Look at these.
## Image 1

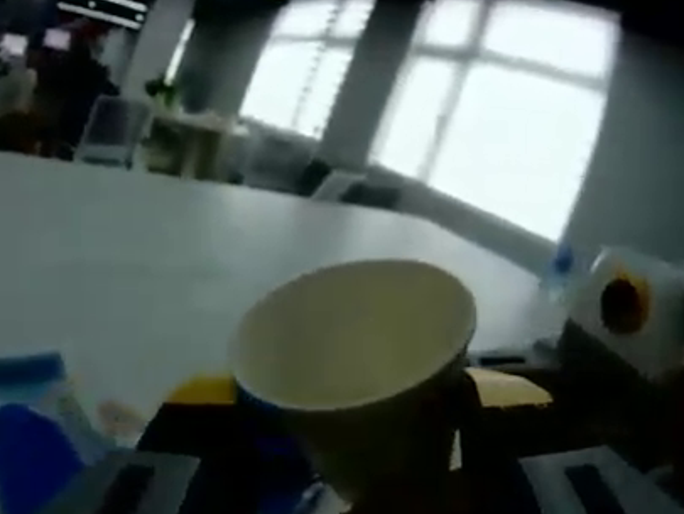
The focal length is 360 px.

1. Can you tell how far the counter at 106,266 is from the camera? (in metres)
Approx. 0.45 m.
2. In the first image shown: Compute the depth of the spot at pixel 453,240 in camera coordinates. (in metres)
Approx. 1.76 m.
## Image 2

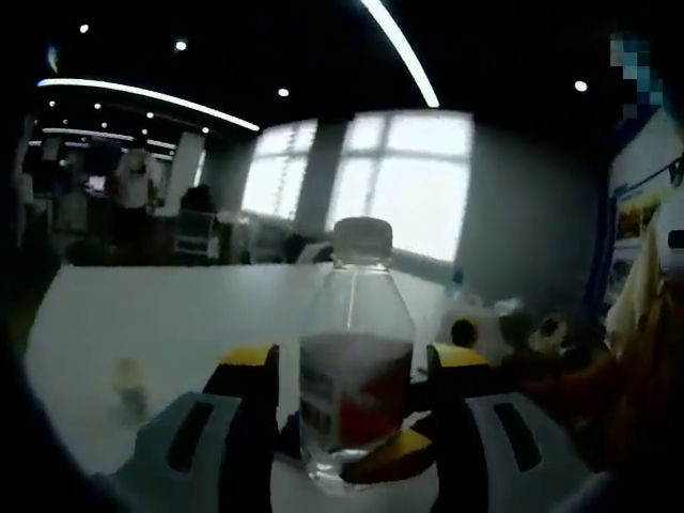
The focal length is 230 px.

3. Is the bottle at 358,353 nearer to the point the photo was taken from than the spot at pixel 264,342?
Yes.
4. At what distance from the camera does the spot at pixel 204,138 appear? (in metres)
Approx. 4.10 m.
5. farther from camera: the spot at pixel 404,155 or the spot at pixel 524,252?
The spot at pixel 404,155.
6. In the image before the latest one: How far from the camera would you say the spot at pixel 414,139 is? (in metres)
Approx. 2.70 m.
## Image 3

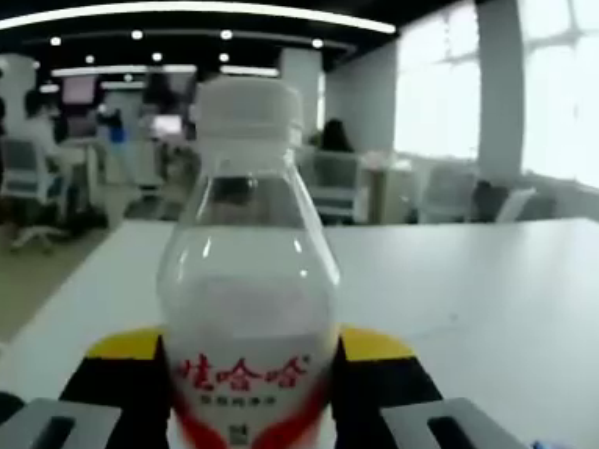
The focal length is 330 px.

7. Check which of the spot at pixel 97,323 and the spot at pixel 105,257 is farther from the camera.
The spot at pixel 105,257.
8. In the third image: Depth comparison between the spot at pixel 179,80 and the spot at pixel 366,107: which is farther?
The spot at pixel 366,107.
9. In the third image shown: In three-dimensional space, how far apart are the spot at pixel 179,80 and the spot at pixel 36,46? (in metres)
Approx. 3.11 m.
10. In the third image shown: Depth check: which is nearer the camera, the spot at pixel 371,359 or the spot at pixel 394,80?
The spot at pixel 371,359.
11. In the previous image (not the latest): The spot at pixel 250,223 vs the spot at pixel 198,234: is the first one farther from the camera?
Yes.
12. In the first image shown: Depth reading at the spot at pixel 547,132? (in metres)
Approx. 2.00 m.
